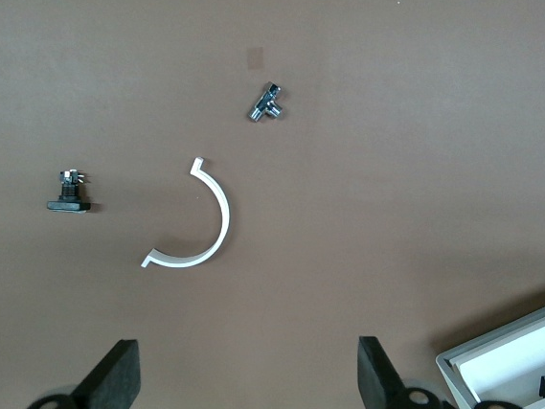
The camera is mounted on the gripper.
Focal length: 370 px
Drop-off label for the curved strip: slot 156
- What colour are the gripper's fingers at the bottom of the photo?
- The gripper's fingers are black.
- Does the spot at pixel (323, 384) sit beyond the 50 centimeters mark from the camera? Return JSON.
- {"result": true}
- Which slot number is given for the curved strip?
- Slot 156
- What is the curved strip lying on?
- The curved strip is lying on a plain brownish surface.
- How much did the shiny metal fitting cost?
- The photo can't show that.
